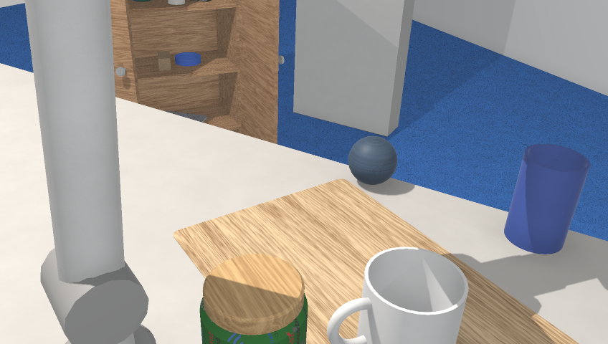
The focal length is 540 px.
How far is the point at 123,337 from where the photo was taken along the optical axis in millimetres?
396

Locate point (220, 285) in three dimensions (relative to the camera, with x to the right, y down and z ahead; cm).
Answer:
(-5.9, 8.0, 37.9)

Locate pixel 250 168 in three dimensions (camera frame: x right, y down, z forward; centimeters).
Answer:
(-7.7, -0.5, 77.5)

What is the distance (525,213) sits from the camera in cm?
61.2

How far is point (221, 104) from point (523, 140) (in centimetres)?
147.9

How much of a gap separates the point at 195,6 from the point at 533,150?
1.435 metres

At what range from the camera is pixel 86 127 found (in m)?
0.323

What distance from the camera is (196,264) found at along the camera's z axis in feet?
1.915

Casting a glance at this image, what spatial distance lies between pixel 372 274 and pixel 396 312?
0.064 m

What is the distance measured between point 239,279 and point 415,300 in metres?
0.210

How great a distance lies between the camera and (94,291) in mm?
364

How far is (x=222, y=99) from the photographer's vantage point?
221.9cm

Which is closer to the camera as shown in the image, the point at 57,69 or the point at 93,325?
the point at 57,69

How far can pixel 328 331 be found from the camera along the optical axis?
44.7 centimetres

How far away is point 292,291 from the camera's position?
1.236ft

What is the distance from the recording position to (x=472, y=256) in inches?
24.19

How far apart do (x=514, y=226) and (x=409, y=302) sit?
190 mm

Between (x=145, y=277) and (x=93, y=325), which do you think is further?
(x=145, y=277)

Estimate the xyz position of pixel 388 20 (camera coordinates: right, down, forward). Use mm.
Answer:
(373, -666, 2372)

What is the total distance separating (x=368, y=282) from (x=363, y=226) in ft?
0.690

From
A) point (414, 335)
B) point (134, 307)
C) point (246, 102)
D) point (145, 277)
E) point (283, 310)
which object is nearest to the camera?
point (283, 310)

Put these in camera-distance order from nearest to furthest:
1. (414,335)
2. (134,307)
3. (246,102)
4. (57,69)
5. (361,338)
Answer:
(57,69), (134,307), (414,335), (361,338), (246,102)
